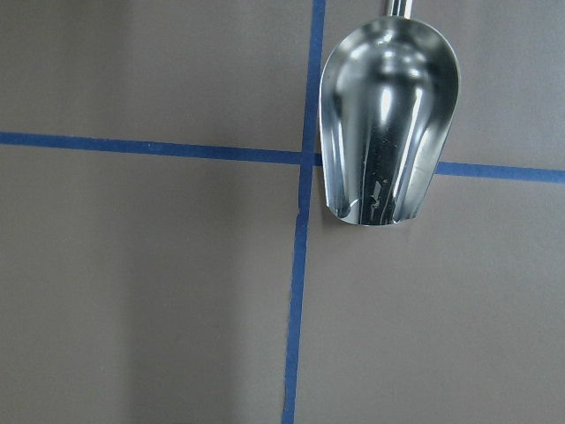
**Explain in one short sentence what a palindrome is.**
A palindrome is a word or phrase that reads the same forwards and backwards.

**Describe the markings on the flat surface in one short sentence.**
Blue lines cross each other on the grey surface, dividing it into four sections.

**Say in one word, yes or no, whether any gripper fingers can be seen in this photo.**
No

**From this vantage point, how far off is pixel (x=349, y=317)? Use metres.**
0.326

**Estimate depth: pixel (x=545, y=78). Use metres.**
0.322

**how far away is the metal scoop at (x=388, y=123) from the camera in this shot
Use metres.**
0.294

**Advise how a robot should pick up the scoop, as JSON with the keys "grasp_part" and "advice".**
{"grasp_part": "handle", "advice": "Move toward the top of the view to reach the handle, grip it firmly, and keep the smooth bowl level while lifting."}

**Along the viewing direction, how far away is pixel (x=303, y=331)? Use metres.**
0.326

